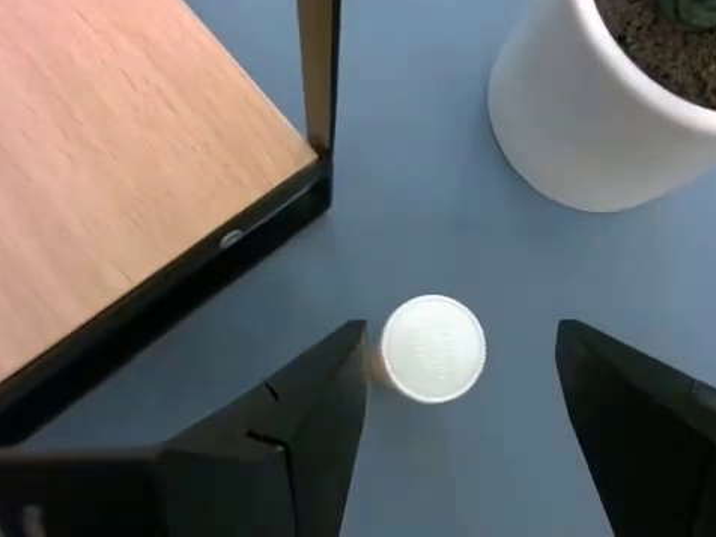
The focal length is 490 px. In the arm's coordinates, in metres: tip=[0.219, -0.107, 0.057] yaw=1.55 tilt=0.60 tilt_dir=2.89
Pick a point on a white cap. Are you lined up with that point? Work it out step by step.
White cap: at (429, 357)
Where the gripper would land if lowered vertically: (455, 355)
Gap right in the image ≈ -0.007 m
Gap up in the image ≈ -0.001 m
Image right, in the arm's axes = (cos(yaw), sin(yaw)) = (cos(1.55), sin(1.55)) = (0.021, 1.000)
Image up, in the arm's axes = (-sin(yaw), cos(yaw)) = (-1.000, 0.021)
Move = gap right · image right + gap up · image up = -0.007 · (0.021, 1.000) + (-0.001) · (-1.000, 0.021) = (0.001, -0.007) m
Goal = tip + move = (0.219, -0.107) + (0.001, -0.007) = (0.220, -0.114) m
Distance to move = √(0.001² + (-0.007)²) = 0.007 m
Lined up (within 0.02 m)? 0.007 < 0.02, so yes
